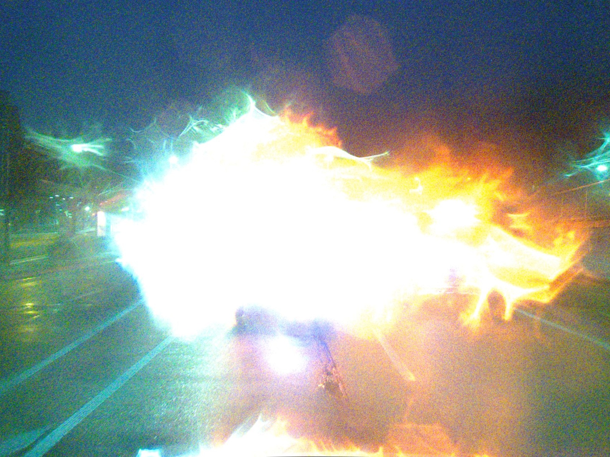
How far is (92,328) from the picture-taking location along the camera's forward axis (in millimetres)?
8667

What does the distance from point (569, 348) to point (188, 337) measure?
492cm

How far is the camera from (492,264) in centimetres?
1069

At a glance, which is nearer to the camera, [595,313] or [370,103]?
[595,313]

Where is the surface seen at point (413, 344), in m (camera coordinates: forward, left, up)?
(7.90, -1.40, -1.42)

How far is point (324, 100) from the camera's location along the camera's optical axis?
54.8 m

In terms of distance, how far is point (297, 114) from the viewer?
5478 centimetres

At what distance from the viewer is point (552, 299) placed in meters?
11.4

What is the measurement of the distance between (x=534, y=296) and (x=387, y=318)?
13.5 ft

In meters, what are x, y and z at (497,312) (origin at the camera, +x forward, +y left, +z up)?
(10.62, -3.34, -1.39)

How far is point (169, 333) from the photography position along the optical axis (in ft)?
27.7

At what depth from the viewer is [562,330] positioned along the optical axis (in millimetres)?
8938

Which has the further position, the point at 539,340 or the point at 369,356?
the point at 539,340

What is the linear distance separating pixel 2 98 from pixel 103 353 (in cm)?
1286

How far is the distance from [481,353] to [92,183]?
114 feet

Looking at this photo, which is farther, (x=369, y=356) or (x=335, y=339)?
(x=335, y=339)

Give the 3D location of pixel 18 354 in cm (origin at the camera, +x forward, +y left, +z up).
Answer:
(717, 330, -139)

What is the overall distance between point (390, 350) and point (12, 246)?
2015cm

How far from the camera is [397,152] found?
180 ft

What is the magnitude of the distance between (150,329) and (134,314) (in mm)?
1761

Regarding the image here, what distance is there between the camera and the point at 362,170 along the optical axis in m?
55.5

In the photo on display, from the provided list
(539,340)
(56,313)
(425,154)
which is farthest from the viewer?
(425,154)

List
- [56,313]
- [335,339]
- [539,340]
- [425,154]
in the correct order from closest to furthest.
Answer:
[539,340]
[335,339]
[56,313]
[425,154]
